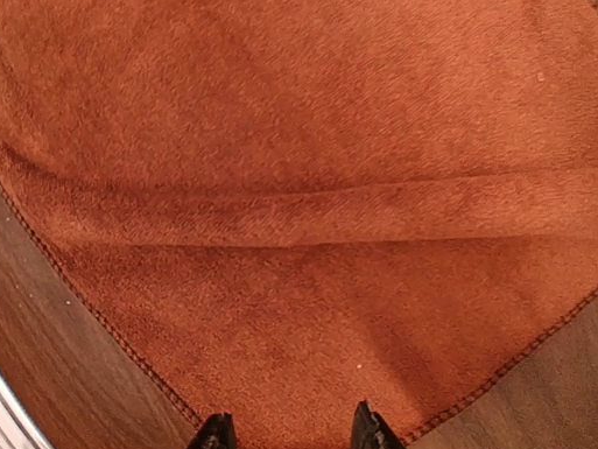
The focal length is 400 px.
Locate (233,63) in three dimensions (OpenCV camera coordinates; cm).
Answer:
(-2.7, -6.6, 15.2)

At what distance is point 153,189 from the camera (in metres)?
0.16

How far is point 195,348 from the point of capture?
0.550ft

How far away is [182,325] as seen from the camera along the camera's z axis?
0.549ft

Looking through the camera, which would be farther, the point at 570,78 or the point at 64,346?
the point at 64,346

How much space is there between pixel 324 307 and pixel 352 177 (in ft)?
0.17

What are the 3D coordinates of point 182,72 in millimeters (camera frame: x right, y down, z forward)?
(-50, -65, 156)

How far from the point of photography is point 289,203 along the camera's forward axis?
0.501ft

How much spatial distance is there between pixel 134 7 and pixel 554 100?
0.19 m

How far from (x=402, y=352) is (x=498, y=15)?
0.15 metres

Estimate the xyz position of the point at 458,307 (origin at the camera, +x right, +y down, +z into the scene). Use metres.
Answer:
(0.066, 0.034, 0.151)

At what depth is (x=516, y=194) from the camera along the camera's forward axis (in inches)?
5.64

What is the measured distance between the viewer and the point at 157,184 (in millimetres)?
162

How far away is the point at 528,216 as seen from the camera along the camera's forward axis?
5.66 inches

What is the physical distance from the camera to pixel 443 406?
156 millimetres

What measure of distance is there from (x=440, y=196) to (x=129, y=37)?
15.2cm

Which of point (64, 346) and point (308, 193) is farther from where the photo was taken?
point (64, 346)

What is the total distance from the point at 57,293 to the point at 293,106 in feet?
0.49

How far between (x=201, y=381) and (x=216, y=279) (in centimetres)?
5.1

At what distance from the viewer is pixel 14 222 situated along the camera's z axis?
0.17 meters

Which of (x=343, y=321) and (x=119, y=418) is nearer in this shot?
(x=343, y=321)
